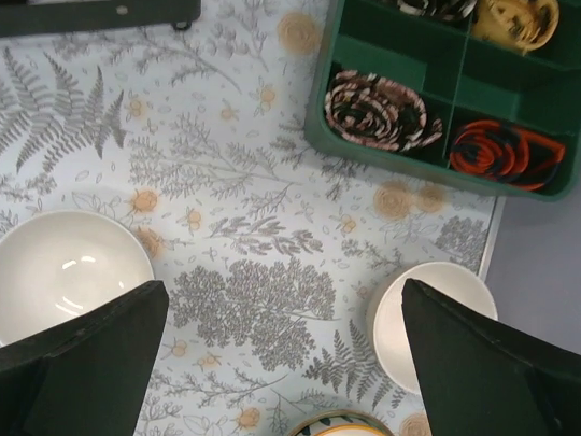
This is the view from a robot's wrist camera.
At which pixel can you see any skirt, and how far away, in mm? can't see any skirt
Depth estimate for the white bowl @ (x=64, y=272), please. around 350mm
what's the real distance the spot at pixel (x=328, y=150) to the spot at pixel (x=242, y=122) around 83mm
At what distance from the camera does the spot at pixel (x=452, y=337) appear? around 102mm
